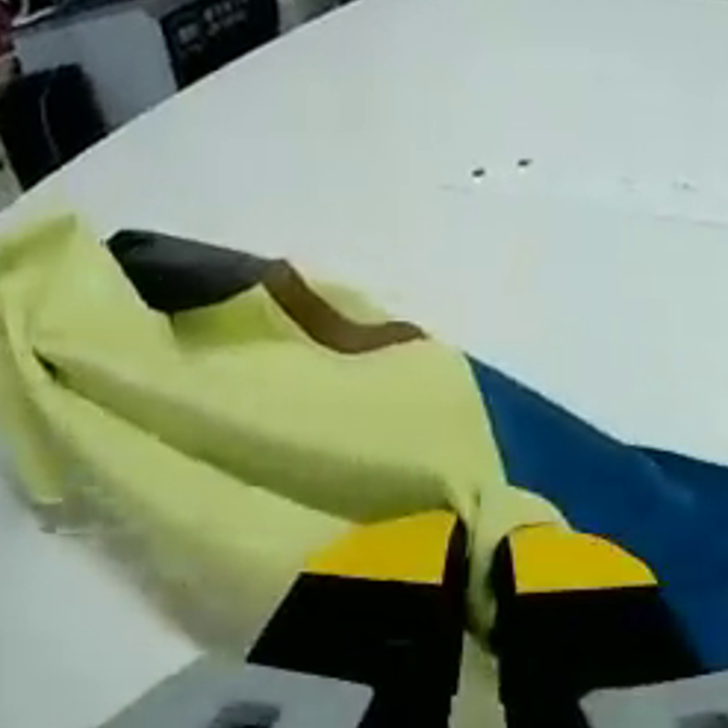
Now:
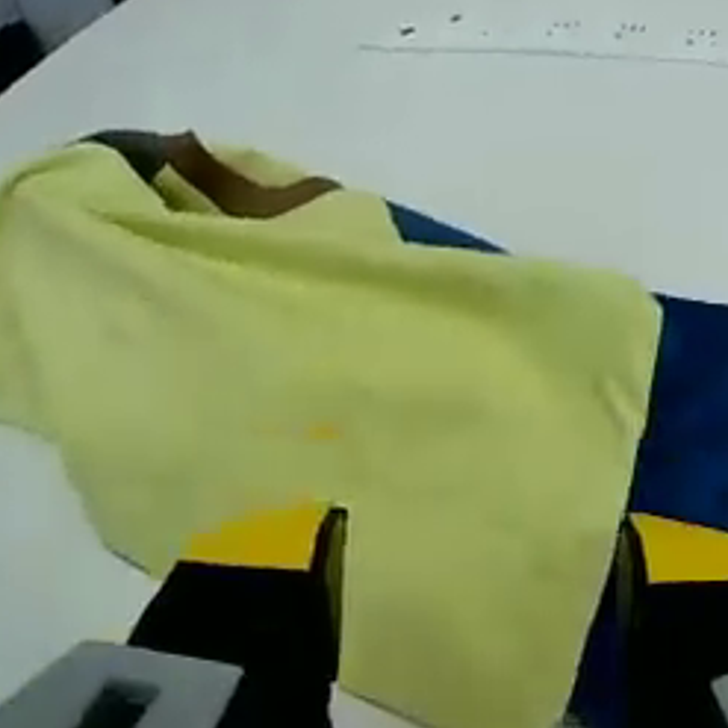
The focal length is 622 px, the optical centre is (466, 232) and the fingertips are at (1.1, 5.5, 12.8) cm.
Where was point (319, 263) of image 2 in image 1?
[398, 399]
